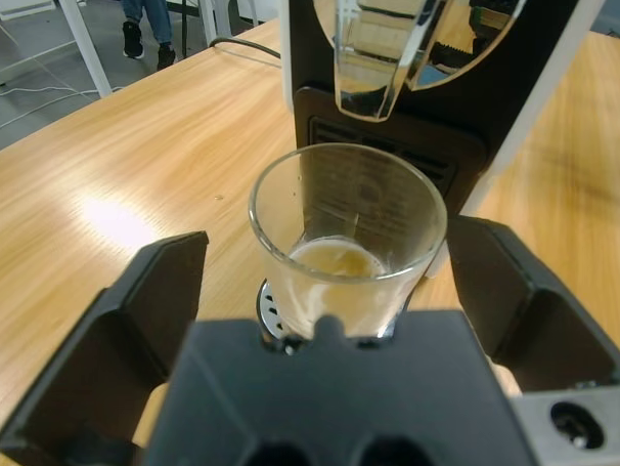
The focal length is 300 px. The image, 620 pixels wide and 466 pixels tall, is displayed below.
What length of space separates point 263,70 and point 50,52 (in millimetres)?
2706

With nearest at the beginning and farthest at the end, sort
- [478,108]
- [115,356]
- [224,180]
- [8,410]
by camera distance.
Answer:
[115,356] < [478,108] < [8,410] < [224,180]

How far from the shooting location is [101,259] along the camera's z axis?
0.222m

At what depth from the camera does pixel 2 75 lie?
2064 millimetres

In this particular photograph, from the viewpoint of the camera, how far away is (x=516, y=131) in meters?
0.108

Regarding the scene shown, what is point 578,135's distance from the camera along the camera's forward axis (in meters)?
0.355

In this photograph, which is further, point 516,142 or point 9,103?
point 9,103

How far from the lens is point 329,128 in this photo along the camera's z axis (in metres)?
0.140

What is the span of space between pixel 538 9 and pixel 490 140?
0.131 ft

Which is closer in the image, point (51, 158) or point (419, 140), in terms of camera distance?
point (419, 140)

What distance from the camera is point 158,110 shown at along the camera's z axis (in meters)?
0.359

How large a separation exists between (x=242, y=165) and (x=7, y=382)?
8.89 inches

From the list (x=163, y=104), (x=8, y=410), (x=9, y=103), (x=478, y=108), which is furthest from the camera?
(x=9, y=103)

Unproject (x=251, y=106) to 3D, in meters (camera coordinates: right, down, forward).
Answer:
(-0.069, -0.149, 0.373)

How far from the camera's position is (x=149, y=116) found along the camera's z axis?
35.0 centimetres

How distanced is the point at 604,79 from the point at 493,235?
62.7 centimetres

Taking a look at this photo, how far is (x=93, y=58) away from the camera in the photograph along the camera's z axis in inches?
48.81

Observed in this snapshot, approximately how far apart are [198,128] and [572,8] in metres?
0.322

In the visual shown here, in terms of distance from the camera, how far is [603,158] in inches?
12.86

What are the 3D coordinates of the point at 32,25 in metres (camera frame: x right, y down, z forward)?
(-2.249, -1.683, 2.523)

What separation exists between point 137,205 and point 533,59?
0.270 metres

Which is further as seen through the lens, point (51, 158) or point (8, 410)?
point (51, 158)

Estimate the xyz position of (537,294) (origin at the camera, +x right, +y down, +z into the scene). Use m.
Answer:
(0.053, 0.014, 0.068)
